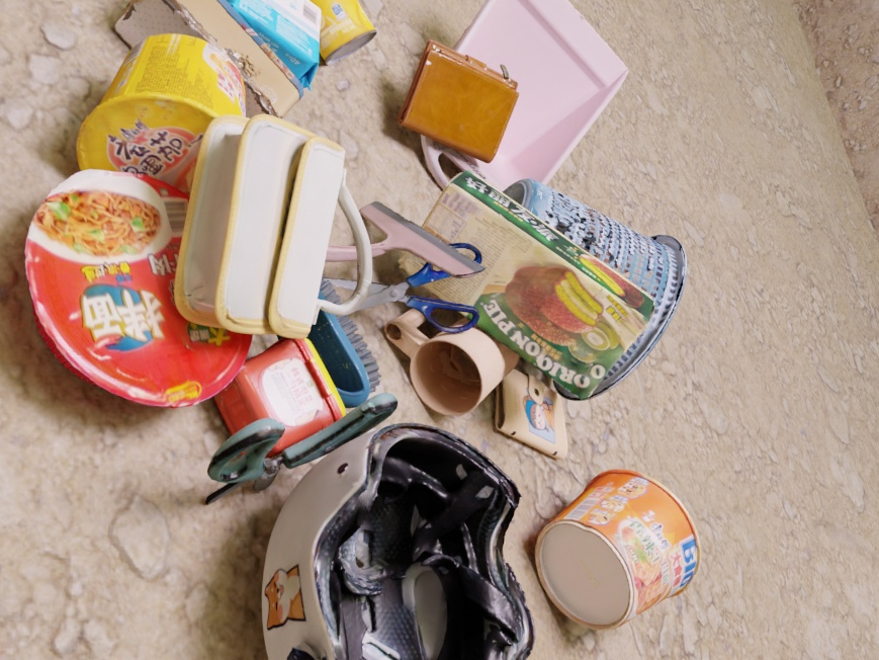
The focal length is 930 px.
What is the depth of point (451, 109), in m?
1.079
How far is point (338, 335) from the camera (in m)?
0.820
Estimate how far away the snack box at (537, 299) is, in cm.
94.2
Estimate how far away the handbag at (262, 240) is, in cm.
73.4
